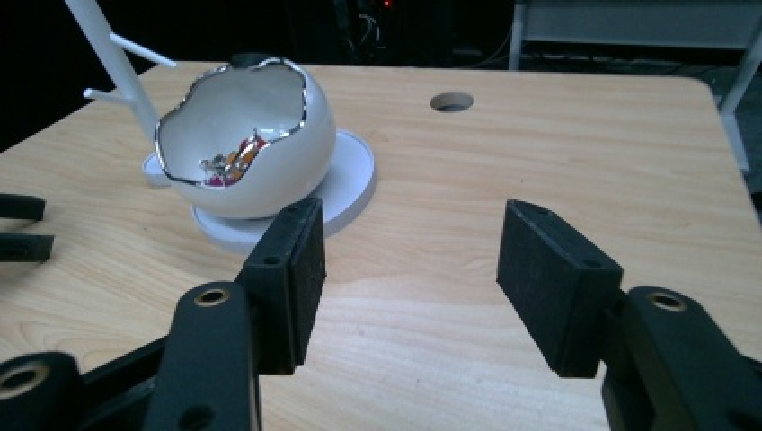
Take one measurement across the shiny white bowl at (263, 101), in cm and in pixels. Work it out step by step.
Real span ≈ 12.5 cm
Edges: (171, 184), (323, 95)
Span in pixels = √((323 − 171)² + (184 − 95)²) = 176 px
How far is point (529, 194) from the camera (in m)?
0.316
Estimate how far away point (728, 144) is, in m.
0.329
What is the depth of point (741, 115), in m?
1.439
